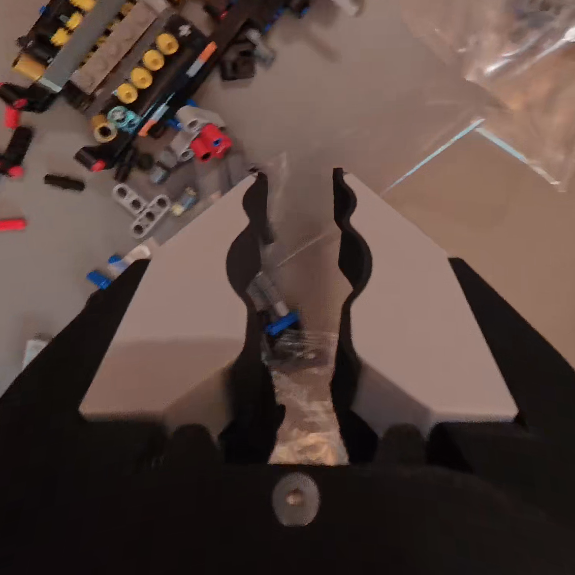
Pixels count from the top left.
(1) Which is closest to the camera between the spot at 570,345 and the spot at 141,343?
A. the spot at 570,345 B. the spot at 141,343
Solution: B. the spot at 141,343
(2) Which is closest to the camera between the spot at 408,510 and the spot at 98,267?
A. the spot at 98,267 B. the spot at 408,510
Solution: B. the spot at 408,510
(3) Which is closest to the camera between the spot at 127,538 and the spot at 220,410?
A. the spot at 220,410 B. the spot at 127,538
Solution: B. the spot at 127,538
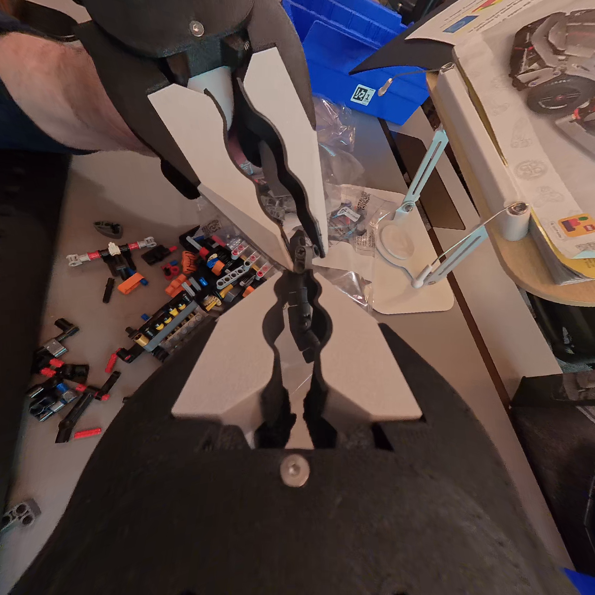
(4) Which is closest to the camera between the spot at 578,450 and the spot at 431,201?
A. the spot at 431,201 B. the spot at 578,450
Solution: B. the spot at 578,450
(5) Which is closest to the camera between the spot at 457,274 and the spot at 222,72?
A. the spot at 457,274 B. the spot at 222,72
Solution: B. the spot at 222,72
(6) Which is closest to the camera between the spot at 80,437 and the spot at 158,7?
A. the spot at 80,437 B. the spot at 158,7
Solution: B. the spot at 158,7
